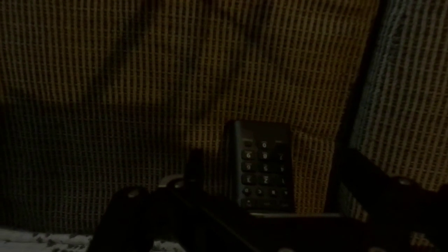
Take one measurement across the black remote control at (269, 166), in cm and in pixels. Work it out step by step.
True size ≈ 4.8 cm
Edge pixels: (230, 168), (291, 165)
Size in pixels = √((291 - 230)² + (168 - 165)²) = 61 px
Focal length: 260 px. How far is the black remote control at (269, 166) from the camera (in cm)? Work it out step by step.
Depth = focal length × true size / size in pixels = 260 × 4.8 / 61 = 20.5 cm
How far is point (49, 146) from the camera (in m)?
0.226
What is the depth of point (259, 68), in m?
0.208
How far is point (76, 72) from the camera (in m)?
0.211
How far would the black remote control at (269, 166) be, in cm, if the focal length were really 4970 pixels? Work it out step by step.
Depth = focal length × true size / size in pixels = 4970 × 4.8 / 61 = 391.1 cm
